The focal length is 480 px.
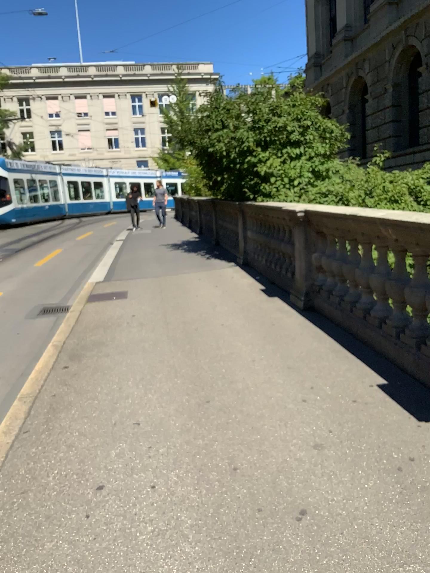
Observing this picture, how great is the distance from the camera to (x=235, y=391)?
3.21 metres

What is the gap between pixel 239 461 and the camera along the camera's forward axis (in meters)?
2.43

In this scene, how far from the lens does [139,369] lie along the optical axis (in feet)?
12.2

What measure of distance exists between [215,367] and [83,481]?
148cm

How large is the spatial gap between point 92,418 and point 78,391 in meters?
0.44

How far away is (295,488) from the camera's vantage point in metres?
2.18

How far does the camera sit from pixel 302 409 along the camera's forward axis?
2.89m

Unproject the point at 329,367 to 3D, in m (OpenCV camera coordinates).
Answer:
(0.81, 0.59, 3.46)

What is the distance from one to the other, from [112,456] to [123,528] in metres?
0.58

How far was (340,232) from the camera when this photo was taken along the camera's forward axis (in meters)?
4.07

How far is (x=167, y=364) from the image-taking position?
12.4ft

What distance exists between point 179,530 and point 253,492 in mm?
382

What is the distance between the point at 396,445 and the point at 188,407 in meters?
1.25

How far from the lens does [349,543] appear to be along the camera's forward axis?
5.99 feet

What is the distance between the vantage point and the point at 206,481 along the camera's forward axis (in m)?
2.29

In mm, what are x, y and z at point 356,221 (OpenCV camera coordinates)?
(1093, -493, 3771)

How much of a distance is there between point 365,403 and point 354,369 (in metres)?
0.51

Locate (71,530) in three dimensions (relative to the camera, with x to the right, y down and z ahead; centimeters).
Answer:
(-61, 103, 203)
